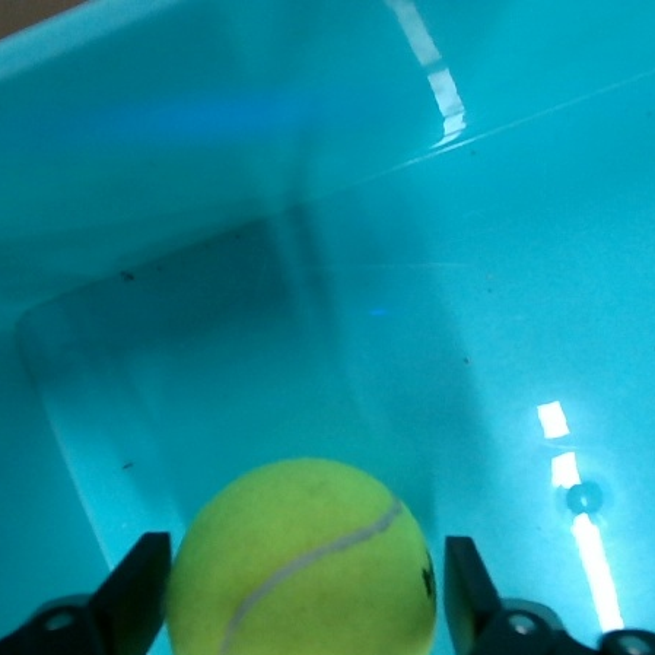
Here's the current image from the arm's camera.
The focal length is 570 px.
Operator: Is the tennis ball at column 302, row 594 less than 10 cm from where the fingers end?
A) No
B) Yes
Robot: B)
